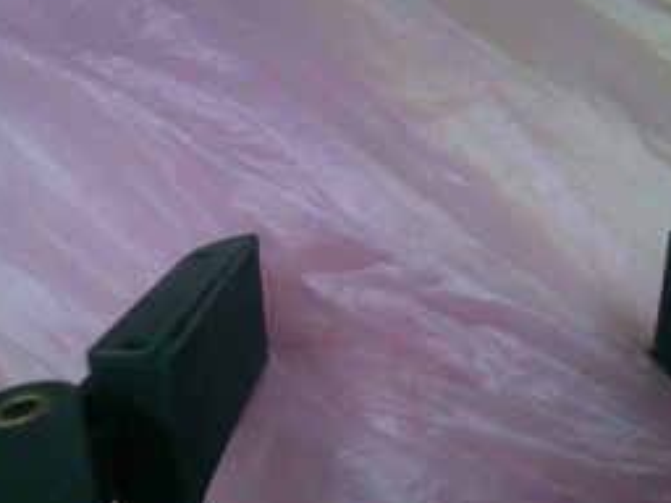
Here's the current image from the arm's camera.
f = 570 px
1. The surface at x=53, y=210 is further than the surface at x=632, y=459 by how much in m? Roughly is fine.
0.03
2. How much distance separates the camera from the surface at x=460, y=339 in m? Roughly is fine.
0.09
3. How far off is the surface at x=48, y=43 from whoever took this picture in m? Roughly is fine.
0.14
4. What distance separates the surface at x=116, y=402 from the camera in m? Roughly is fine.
0.07
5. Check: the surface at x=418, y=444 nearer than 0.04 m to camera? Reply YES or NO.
NO.
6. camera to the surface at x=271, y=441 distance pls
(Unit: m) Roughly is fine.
0.09
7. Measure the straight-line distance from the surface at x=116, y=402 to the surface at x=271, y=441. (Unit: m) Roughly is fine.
0.03
